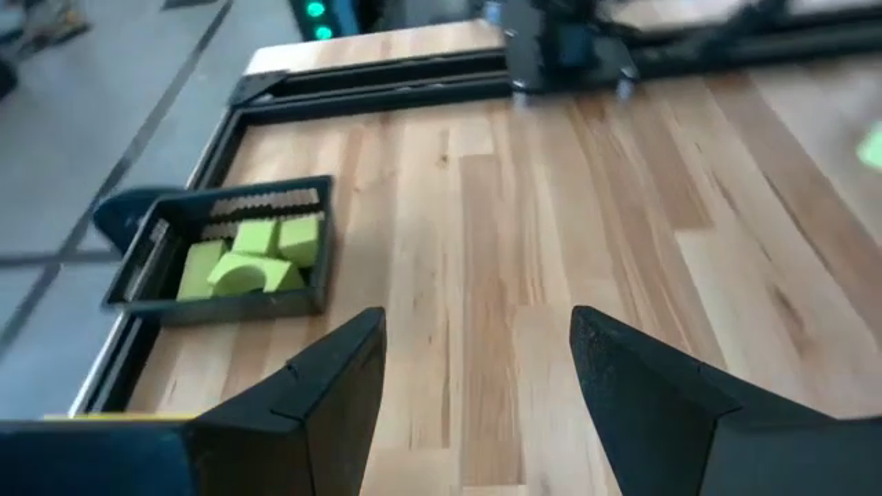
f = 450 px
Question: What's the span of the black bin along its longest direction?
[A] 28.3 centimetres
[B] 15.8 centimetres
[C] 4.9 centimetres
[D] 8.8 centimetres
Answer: B

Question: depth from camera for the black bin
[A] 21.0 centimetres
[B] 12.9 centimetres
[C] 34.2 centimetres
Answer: C

